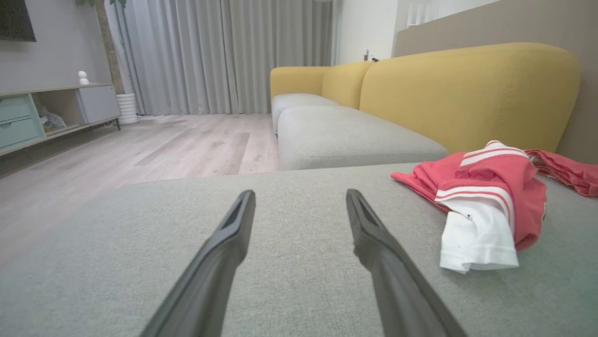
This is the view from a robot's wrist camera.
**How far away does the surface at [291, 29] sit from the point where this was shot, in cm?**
331.6 cm

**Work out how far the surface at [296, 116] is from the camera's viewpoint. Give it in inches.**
50.1 in

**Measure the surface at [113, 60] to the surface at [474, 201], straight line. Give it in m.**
3.629 m

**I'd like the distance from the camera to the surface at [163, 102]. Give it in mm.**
3442 mm

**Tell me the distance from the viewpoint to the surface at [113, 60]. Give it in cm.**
259.0 cm

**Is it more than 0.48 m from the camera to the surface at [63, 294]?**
No

